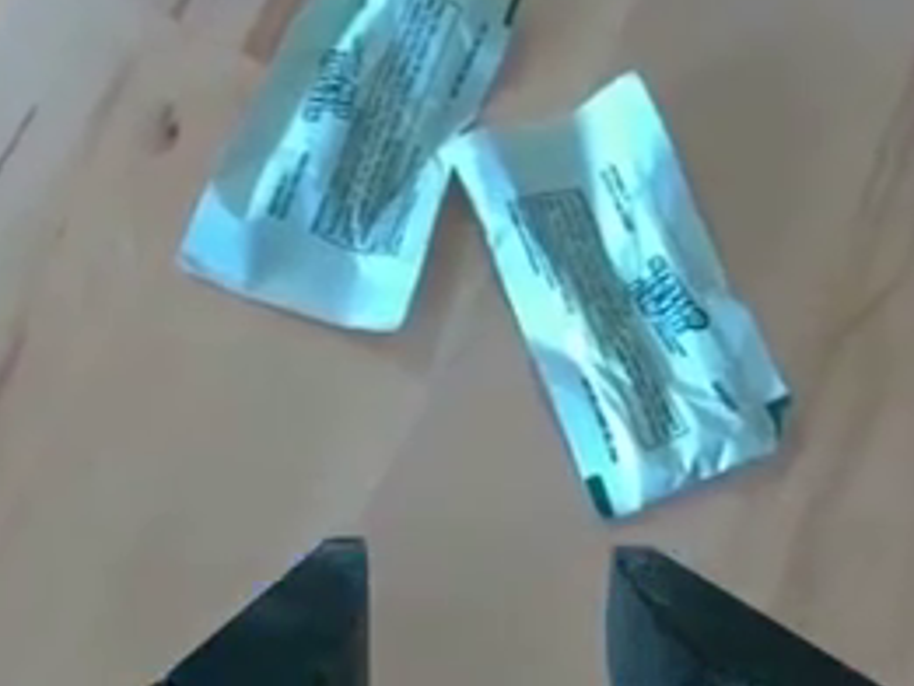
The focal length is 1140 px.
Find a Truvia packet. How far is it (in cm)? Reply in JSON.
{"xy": [316, 208], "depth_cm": 17.4}
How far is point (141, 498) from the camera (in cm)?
16.3
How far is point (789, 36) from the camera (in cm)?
19.0
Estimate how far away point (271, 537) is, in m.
0.164
